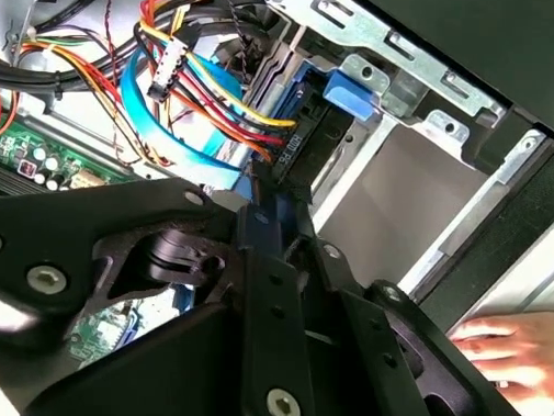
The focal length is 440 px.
> Pixel (258, 312) is how far from the camera? Use inches. No need to be exact. Just the number.
3
> I wonder if pixel (466, 270) is further away from the camera than pixel (160, 358). Yes or no?
yes
> Tell me how far it is between pixel (160, 358) and pixel (173, 91). Use inches. No need to be exact. Just the number.
4
> Checking: how far is pixel (508, 105) from my camera right now? Use inches. No need to be exact. Just the number.
6
> closer one? pixel (526, 152) / pixel (24, 250)
pixel (24, 250)
